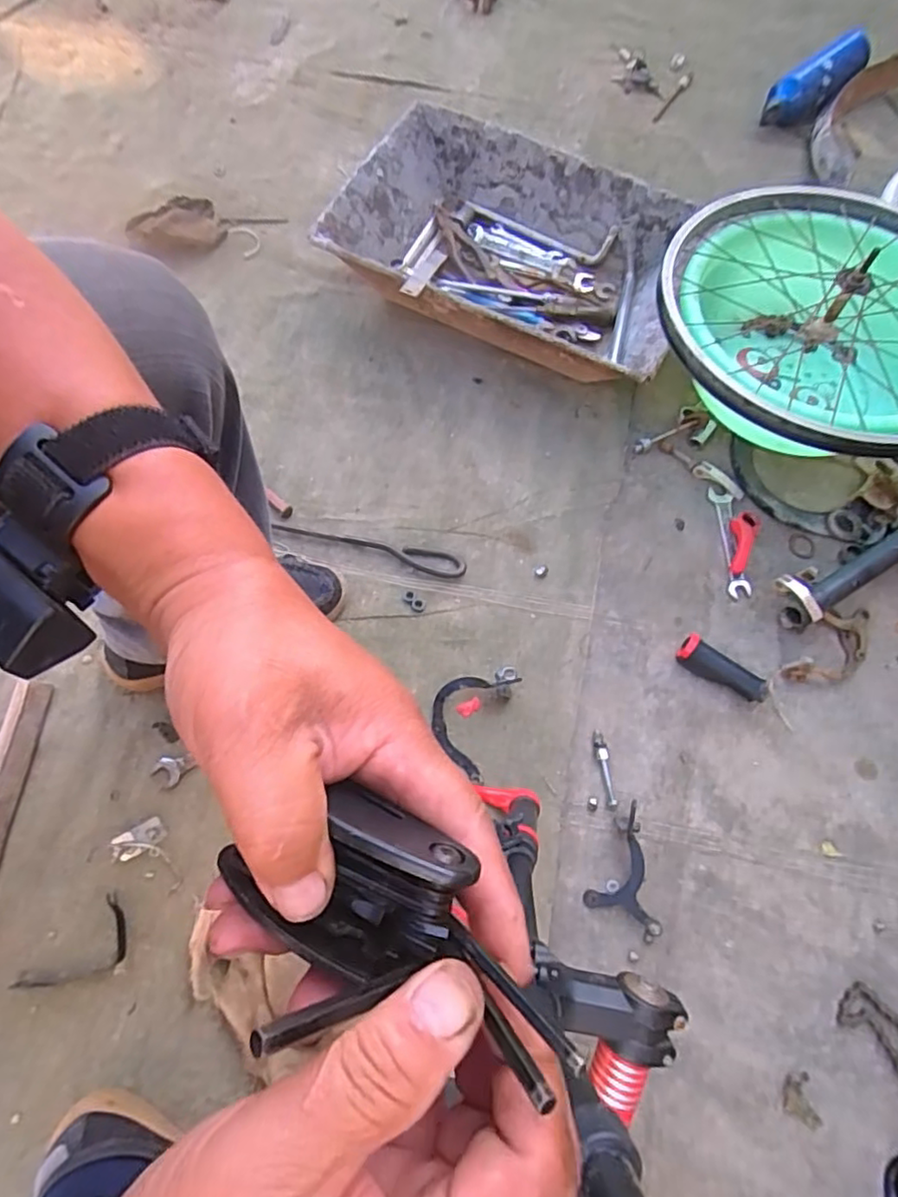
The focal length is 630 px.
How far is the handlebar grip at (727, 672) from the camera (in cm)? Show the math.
Edges: (681, 645), (764, 701)
Real span ≈ 11.4 cm
Apparent span = √((764 - 681)² + (701 - 645)²) = 100 px
Depth = focal length × real span / apparent span = 630 × 11.4 / 100 = 71.8 cm
